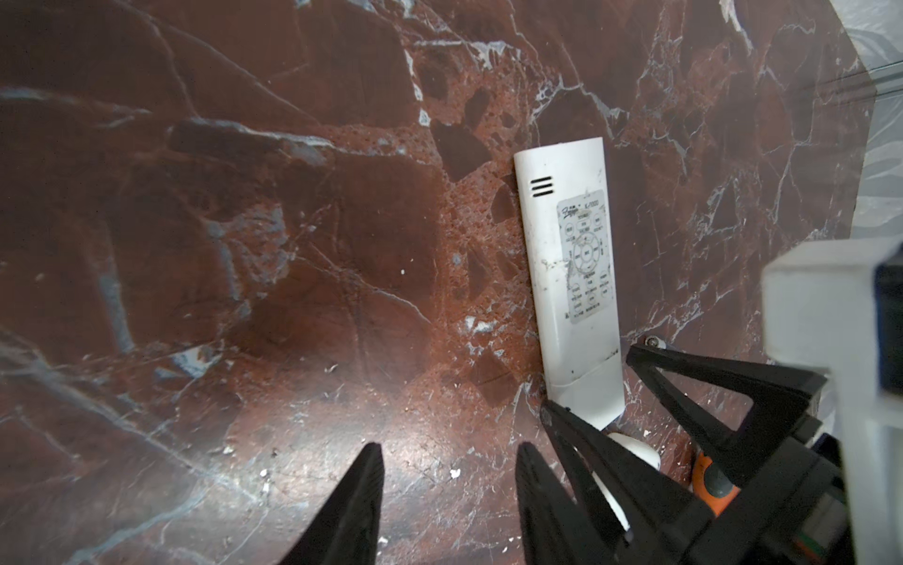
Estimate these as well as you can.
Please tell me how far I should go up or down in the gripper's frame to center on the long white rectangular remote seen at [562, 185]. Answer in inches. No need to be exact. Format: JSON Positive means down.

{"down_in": -2}

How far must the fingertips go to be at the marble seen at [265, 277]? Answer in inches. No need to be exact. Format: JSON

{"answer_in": 3}

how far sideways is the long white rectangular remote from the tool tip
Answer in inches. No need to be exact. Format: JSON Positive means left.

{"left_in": -2}

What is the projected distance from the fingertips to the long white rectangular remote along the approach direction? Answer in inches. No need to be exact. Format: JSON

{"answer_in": 4}

